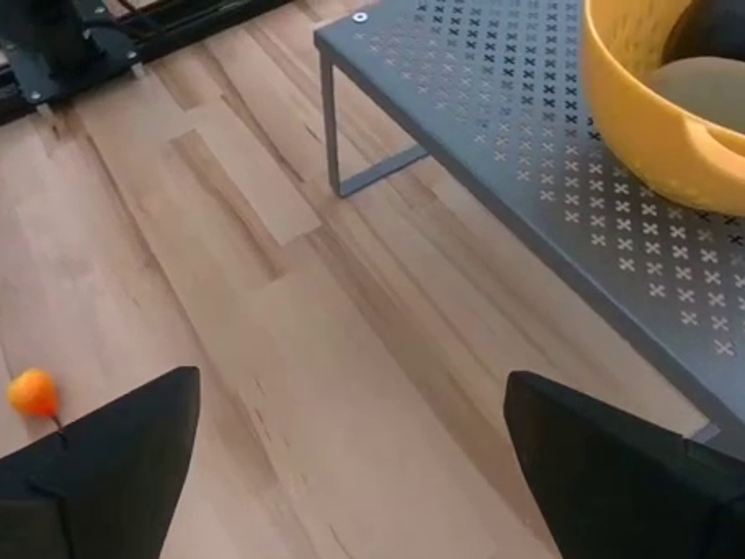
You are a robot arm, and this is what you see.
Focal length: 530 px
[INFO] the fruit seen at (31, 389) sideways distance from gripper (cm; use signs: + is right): -20.6
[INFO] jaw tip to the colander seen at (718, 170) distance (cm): 13.6
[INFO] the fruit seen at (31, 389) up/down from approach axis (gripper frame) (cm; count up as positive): -13.2
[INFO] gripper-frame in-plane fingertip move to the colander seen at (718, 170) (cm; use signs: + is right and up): [11.2, 3.6]
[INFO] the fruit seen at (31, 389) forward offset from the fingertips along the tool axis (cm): 22.3
